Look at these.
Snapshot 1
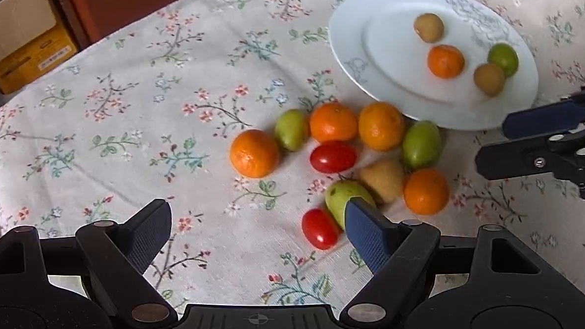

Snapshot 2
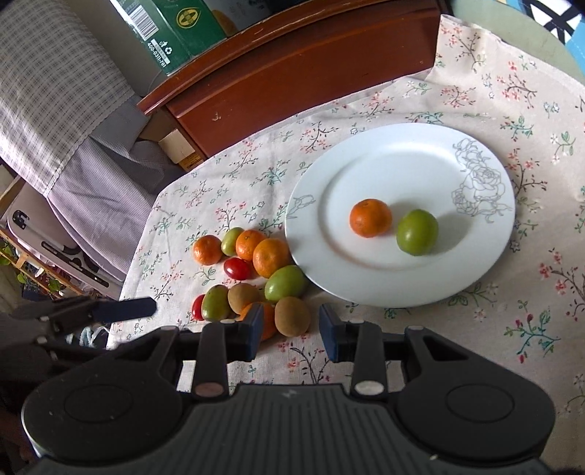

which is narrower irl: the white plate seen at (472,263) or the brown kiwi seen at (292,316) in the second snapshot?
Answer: the brown kiwi
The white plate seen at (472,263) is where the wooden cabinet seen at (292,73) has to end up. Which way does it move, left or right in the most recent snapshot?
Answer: right
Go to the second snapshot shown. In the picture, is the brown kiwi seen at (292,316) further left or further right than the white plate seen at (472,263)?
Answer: left
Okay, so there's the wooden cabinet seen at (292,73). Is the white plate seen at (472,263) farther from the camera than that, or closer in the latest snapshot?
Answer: closer
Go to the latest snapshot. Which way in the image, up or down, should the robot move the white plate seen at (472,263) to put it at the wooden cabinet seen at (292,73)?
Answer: up
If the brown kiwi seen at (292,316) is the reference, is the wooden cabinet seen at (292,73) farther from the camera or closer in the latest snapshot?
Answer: farther
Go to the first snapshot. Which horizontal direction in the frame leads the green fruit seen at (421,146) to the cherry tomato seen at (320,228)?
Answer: left
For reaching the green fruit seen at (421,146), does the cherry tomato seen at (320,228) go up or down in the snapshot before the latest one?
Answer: up
